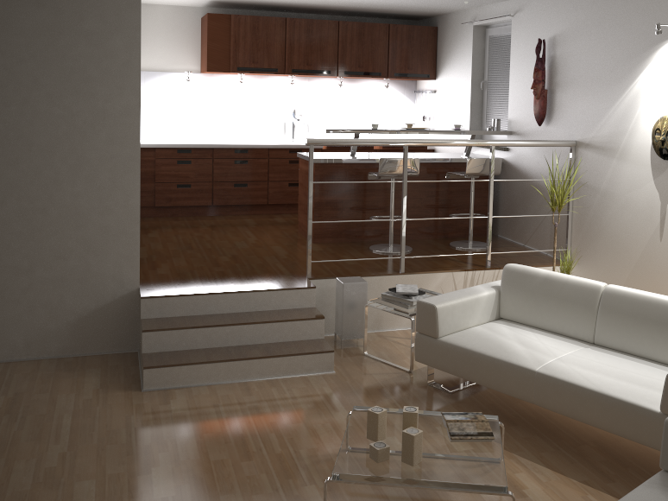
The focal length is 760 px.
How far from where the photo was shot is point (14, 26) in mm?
4863

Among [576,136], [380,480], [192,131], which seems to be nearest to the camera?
[380,480]

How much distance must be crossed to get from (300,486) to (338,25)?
19.5 feet

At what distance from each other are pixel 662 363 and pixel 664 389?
69cm

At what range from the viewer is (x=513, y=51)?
708 centimetres

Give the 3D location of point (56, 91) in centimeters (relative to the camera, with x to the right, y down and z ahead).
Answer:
(-183, -105, 501)

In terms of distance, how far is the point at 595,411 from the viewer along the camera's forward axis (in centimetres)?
388

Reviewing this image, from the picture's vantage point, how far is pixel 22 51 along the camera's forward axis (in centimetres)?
491

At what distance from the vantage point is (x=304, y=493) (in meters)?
3.66

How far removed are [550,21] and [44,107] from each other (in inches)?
166

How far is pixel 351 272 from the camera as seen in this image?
5.97 metres

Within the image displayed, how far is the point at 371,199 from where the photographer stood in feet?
23.4

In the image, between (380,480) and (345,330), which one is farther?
(345,330)

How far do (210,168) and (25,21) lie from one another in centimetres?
358

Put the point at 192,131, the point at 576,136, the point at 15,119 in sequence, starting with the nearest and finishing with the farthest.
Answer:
1. the point at 15,119
2. the point at 576,136
3. the point at 192,131

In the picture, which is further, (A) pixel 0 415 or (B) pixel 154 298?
(B) pixel 154 298

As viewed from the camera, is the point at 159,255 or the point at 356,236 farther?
the point at 356,236

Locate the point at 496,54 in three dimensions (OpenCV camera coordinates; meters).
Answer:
(1.71, -2.05, 7.69)

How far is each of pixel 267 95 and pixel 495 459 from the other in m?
6.37

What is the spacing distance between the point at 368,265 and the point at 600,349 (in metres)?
2.23

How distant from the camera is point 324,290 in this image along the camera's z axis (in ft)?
19.1

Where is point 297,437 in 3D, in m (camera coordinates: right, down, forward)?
(-0.19, 0.98, 4.22)

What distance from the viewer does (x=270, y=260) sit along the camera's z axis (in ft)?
20.8
